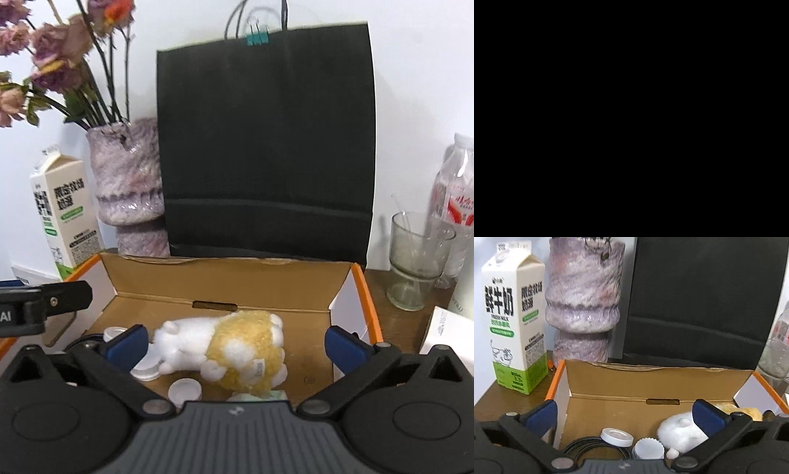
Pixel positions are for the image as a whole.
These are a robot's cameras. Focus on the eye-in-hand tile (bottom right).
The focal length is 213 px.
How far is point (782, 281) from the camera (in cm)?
26.8
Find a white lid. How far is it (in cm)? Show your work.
Position in the image: (616, 437)
Edge pixels: (600, 433), (633, 442)
Apparent span = sqrt((633 - 600)^2 + (442 - 433)^2) = 34 px
Actual span: about 4.0 cm
Depth = focal length * actual span / apparent span = 213 * 4.0 / 34 = 25.1 cm
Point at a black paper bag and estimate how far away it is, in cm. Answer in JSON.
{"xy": [704, 289], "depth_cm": 30.8}
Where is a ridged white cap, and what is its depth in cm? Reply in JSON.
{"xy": [648, 447], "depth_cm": 23.7}
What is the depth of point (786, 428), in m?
0.071
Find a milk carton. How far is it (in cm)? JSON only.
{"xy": [516, 320], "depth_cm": 25.9}
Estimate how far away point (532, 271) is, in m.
0.262
